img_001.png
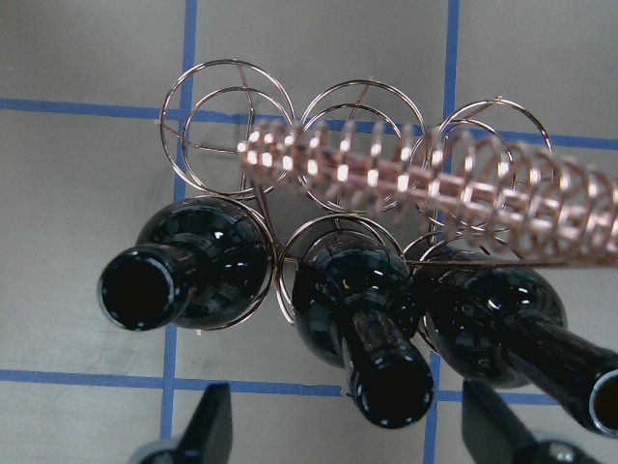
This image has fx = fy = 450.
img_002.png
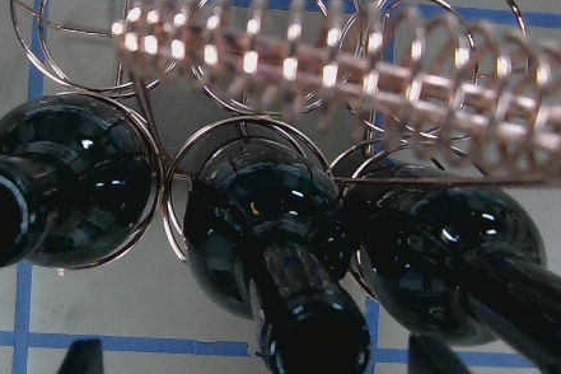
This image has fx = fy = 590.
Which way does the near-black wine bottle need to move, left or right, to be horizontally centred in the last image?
right
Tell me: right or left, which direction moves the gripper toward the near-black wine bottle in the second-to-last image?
left
